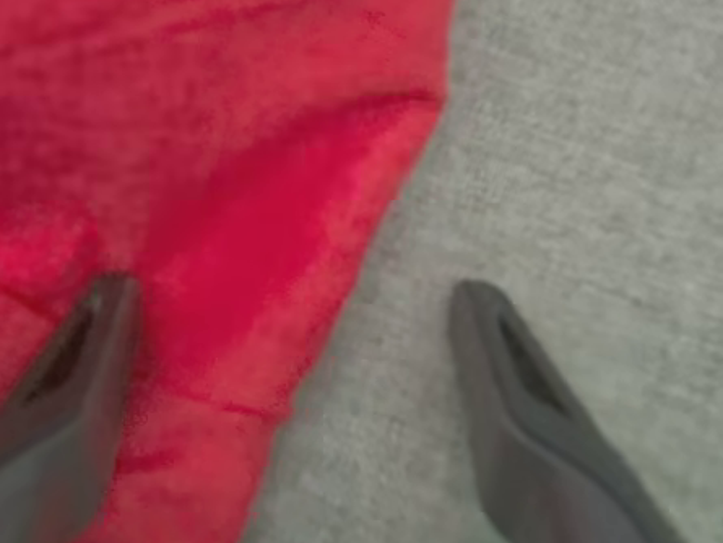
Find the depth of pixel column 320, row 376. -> 3.9 inches
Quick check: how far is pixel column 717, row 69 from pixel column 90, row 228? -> 3.4 inches
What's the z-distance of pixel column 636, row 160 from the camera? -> 4.2 inches
